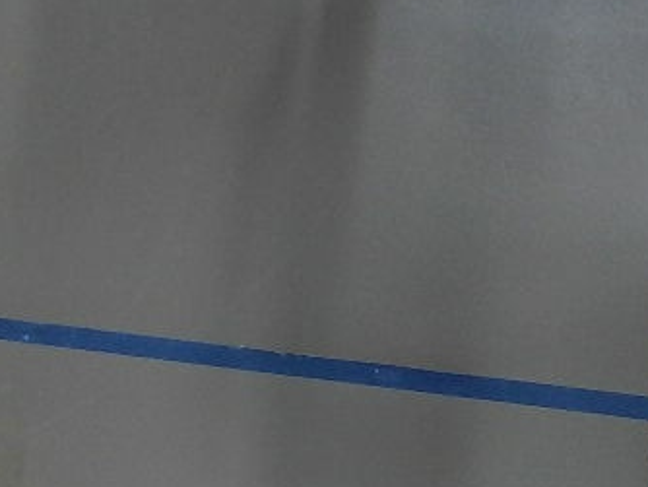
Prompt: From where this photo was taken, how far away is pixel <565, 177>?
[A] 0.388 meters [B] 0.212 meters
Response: A

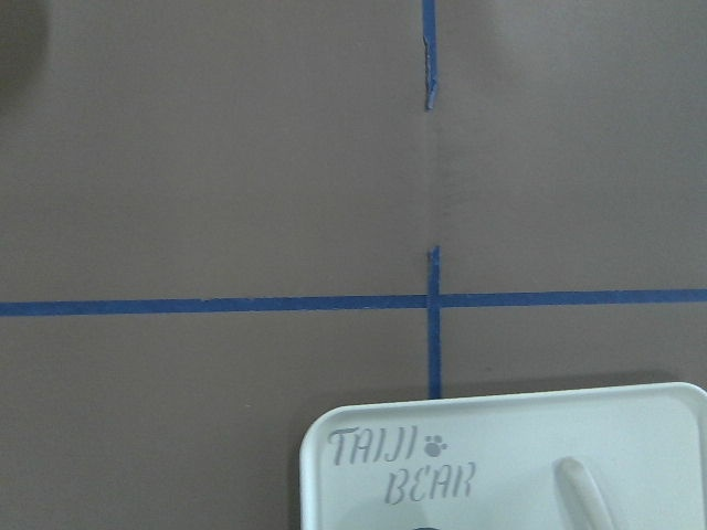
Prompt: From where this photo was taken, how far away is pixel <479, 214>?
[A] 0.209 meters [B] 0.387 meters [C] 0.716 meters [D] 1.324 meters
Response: B

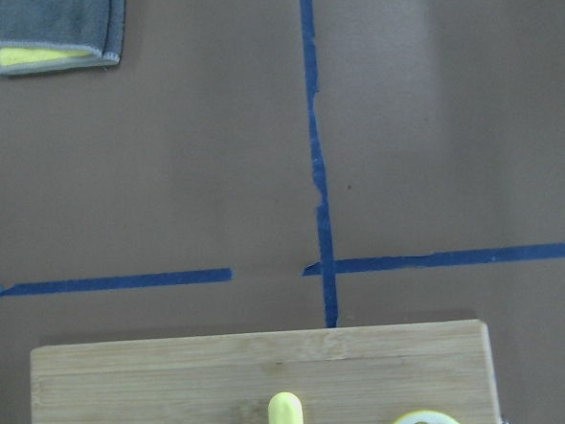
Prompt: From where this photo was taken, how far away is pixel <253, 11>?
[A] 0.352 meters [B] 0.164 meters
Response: A

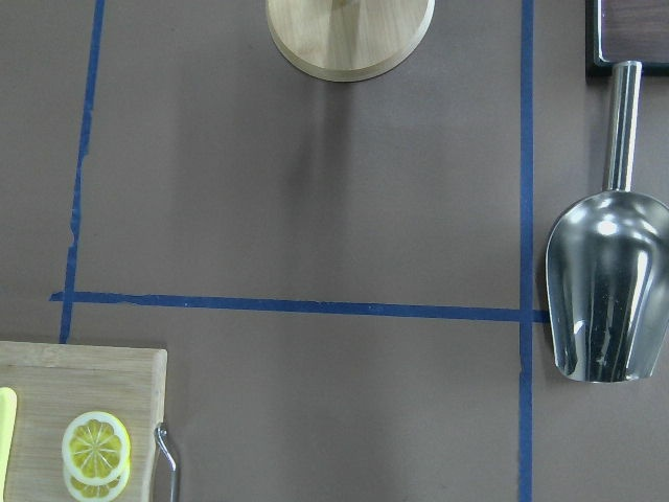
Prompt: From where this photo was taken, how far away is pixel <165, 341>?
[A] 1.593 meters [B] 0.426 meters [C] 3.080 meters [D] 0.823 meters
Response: B

